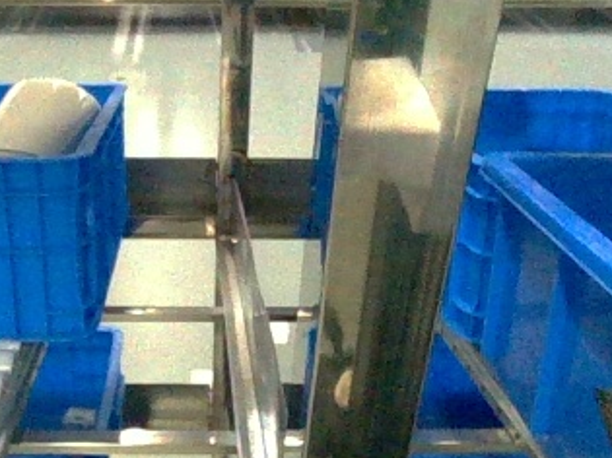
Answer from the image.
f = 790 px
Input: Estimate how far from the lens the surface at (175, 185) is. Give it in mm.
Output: 1052
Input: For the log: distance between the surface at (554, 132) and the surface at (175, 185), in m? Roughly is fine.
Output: 0.52
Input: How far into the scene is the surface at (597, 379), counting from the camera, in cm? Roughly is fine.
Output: 47
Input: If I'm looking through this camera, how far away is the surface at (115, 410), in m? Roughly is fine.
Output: 0.94
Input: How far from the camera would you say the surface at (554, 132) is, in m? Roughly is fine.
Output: 1.10
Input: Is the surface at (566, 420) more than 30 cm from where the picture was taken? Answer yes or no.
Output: Yes.
